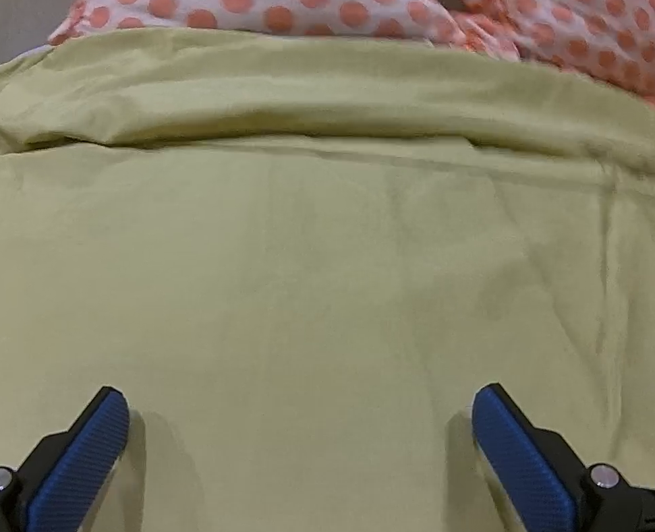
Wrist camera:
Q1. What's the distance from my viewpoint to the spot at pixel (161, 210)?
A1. Roughly 17.5 centimetres.

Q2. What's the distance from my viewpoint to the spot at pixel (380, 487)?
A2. Roughly 10.2 centimetres.

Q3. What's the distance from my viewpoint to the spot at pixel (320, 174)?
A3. Roughly 19.8 centimetres.

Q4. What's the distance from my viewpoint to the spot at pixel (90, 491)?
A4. Roughly 7.5 centimetres.

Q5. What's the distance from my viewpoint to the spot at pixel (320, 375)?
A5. Roughly 12.5 centimetres.

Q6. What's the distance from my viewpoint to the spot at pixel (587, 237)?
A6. Roughly 18.1 centimetres.

